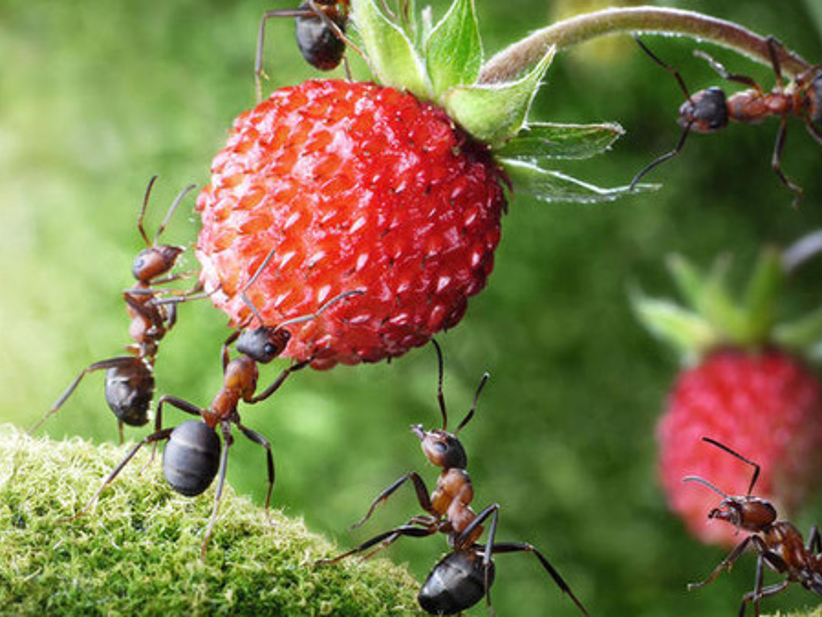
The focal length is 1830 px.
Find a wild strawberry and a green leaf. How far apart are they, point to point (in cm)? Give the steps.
Wild strawberry: at (746, 394), depth ≈ 11.1 cm
Green leaf: at (561, 185), depth ≈ 8.0 cm
Difference in the image plane ≈ 1.6 cm
Depth difference = 11.1 − 8.0 = 3.1 cm
Total distance = √(difference in the image plane² + depth difference²) = √(1.6² + 3.1²) = 3.5 cm
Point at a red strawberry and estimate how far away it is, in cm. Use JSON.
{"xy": [348, 220], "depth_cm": 7.8}
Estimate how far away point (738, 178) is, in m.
0.132
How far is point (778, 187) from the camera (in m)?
0.131
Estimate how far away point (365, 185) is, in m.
0.078
